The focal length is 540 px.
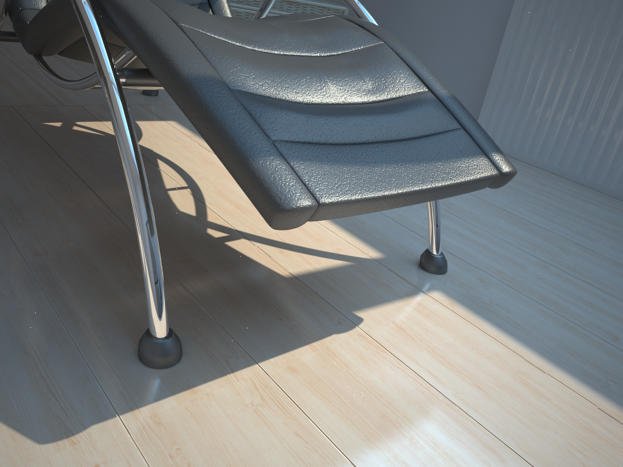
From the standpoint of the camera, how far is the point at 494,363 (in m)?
1.08

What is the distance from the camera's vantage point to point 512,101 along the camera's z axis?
101 inches

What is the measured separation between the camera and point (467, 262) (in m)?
1.47

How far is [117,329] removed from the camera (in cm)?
98

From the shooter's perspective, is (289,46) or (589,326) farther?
(589,326)

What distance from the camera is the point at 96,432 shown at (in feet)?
2.52

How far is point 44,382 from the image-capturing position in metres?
0.84

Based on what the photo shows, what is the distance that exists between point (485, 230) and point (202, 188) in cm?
89

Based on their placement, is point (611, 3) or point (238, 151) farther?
point (611, 3)

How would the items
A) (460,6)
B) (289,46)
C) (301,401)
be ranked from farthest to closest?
(460,6) > (289,46) > (301,401)

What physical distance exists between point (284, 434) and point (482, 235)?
1060 millimetres

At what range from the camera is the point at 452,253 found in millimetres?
1511

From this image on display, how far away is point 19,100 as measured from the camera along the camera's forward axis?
211cm

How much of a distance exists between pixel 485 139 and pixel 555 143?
5.01ft

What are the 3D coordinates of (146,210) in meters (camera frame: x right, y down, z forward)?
(-0.27, -0.04, 0.88)

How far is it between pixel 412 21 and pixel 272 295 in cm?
243

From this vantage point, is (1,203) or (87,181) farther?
(87,181)

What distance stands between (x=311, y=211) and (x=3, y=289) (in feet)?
2.16

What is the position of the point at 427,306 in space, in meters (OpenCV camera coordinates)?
(0.27, 0.17, 1.23)

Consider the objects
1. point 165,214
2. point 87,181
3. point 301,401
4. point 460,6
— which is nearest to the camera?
point 301,401

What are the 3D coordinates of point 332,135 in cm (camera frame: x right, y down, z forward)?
(4, -17, 92)

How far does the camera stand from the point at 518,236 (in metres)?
1.71

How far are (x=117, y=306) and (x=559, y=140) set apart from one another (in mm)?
2109
